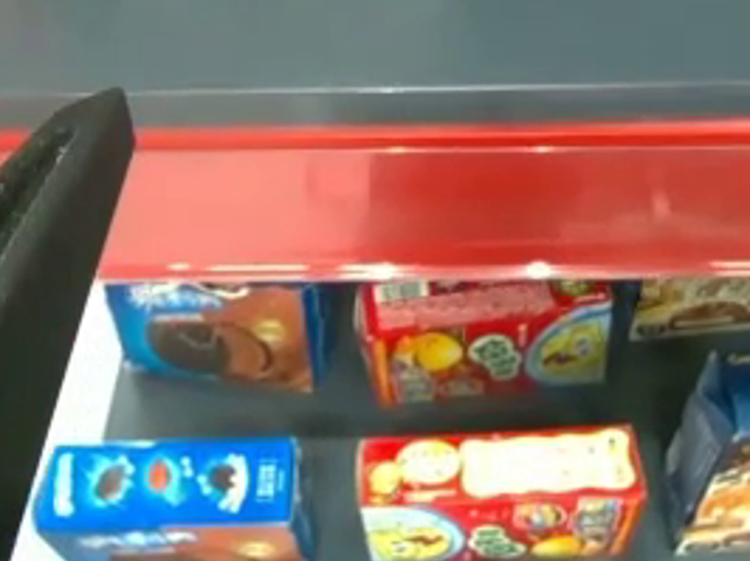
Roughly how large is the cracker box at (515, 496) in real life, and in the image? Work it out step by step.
Real span ≈ 14.0 cm
Edges: (362, 504), (644, 490)
Span in the image = sqrt((644 - 362)^2 + (504 - 490)^2) = 282 px
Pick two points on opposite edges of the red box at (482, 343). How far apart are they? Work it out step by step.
Real span ≈ 14.3 cm
Edges: (362, 343), (607, 343)
Span in the image = 607 - 362 = 245 px
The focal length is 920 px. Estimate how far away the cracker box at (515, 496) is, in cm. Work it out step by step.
Distance from the camera = focal length * real span / span in the image = 920 * 14.0 / 282 = 45.7 cm
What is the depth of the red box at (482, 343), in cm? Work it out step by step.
Distance from the camera = focal length * real span / span in the image = 920 * 14.3 / 245 = 53.7 cm
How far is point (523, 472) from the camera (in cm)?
45.8
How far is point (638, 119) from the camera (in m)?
0.21
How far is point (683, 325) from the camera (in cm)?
57.7
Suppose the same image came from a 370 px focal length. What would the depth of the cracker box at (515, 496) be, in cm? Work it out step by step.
Distance from the camera = focal length * real span / span in the image = 370 * 14.0 / 282 = 18.4 cm
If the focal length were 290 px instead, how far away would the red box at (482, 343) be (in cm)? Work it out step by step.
Distance from the camera = focal length * real span / span in the image = 290 * 14.3 / 245 = 16.9 cm
